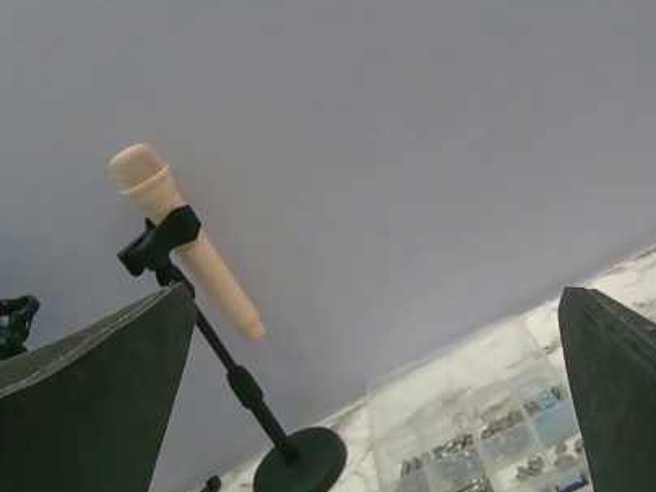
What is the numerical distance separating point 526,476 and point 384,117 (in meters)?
0.38

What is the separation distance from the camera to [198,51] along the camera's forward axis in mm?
629

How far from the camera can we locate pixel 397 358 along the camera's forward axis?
78.0 centimetres

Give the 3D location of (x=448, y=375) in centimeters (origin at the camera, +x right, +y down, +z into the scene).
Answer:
(14.2, 15.2, 73.8)

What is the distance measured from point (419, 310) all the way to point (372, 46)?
31.3 centimetres

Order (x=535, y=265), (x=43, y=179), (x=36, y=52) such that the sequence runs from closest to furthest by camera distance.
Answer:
(x=36, y=52), (x=43, y=179), (x=535, y=265)

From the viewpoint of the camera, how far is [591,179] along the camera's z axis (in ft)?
2.40

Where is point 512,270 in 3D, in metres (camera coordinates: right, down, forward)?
(0.225, 0.030, 0.759)

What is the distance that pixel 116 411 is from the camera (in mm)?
115

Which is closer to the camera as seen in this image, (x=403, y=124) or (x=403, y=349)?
(x=403, y=124)

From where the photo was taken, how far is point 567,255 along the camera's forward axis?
762 millimetres

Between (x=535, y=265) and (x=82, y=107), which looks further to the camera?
(x=535, y=265)

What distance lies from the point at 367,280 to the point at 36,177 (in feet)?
1.17

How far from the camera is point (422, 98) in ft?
2.21

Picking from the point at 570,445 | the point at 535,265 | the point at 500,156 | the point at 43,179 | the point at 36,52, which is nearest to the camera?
the point at 570,445

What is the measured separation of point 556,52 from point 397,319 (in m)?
0.36

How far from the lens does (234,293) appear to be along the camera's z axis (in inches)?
26.62

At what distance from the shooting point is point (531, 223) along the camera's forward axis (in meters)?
0.74

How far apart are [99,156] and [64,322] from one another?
0.18 m

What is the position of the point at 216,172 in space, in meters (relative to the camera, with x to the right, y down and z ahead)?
(-0.113, -0.076, 0.673)

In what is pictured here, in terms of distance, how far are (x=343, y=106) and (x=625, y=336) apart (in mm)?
586

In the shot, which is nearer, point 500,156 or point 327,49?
point 327,49

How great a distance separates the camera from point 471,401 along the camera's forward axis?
26.80 inches
